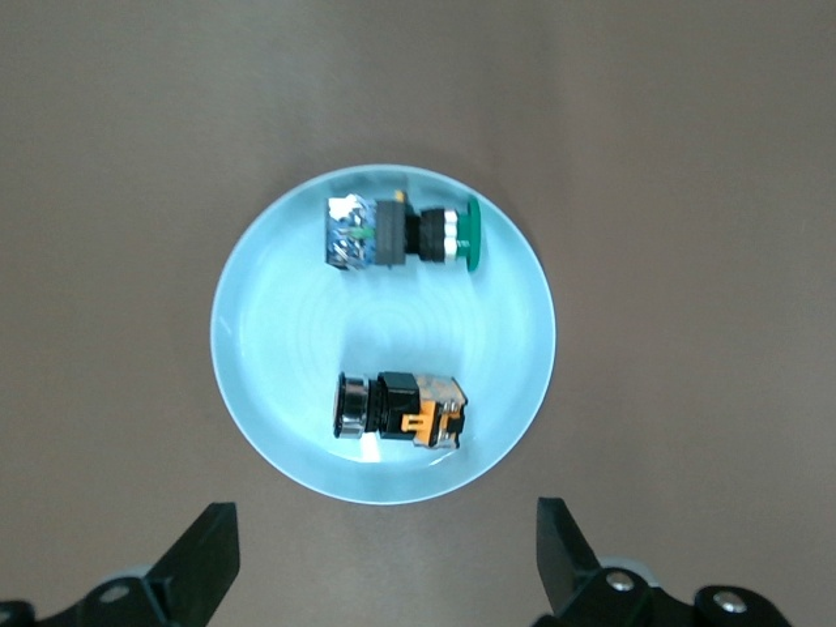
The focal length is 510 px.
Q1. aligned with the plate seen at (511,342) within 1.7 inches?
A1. No

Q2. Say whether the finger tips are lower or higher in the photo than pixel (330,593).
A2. Higher

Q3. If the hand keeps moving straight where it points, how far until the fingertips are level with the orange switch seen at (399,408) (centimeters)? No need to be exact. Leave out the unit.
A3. 9

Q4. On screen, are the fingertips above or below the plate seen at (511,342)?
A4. Below

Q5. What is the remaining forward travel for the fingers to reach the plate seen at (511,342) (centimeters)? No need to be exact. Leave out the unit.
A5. 13

